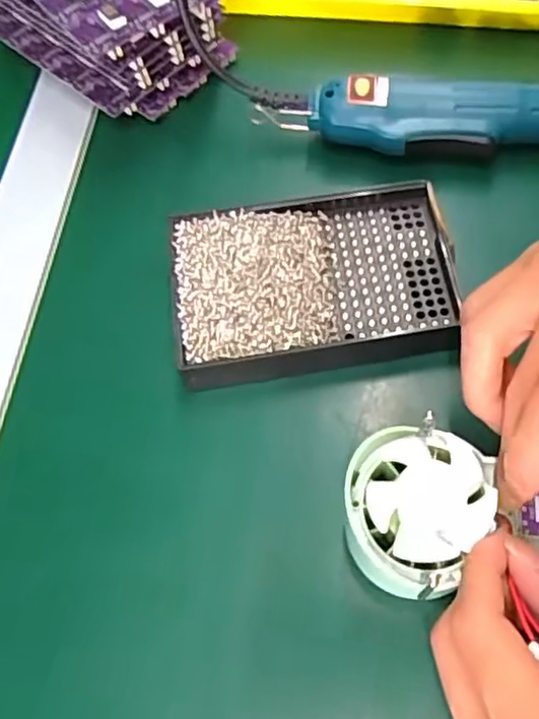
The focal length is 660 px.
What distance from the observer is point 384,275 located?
1.076 feet

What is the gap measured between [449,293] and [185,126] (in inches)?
7.71

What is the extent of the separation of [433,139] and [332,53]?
12.5cm

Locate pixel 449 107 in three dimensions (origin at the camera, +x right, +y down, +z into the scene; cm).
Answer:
(10.1, -13.9, 35.2)

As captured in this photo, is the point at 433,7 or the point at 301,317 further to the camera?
the point at 433,7

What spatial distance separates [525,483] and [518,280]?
0.251 ft

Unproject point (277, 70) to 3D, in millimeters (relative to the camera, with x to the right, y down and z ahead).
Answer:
(9, -189, 434)

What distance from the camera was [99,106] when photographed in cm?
39.4

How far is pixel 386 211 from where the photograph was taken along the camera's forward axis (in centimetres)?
34.5

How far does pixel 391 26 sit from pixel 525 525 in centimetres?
33.8

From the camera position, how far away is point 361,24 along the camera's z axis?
1.414 ft

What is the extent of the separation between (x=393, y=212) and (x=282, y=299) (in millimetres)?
80

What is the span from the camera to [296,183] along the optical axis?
1.306ft

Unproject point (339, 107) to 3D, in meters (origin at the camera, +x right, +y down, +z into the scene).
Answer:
(0.042, -0.140, 0.363)

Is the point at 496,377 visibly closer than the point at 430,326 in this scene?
Yes

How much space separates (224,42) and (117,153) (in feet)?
0.34

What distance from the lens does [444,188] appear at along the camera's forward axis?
378 mm

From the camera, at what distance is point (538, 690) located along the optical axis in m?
0.19

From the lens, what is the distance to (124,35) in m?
0.35

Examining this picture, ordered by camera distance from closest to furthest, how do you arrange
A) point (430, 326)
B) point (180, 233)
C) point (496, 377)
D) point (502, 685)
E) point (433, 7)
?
point (502, 685) < point (496, 377) < point (430, 326) < point (180, 233) < point (433, 7)

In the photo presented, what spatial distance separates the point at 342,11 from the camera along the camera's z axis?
16.66 inches

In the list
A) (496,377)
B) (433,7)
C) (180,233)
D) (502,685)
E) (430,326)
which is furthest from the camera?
(433,7)
